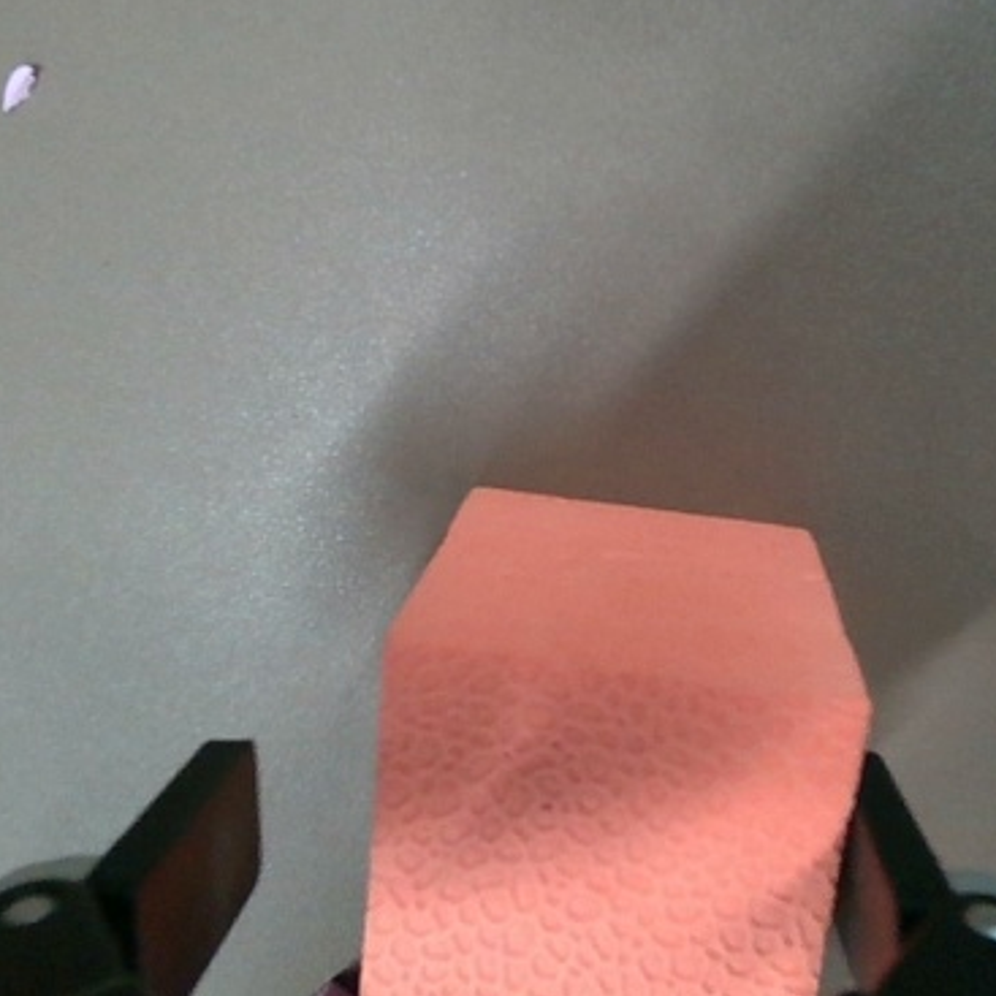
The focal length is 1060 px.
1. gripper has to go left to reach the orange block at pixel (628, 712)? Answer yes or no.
No
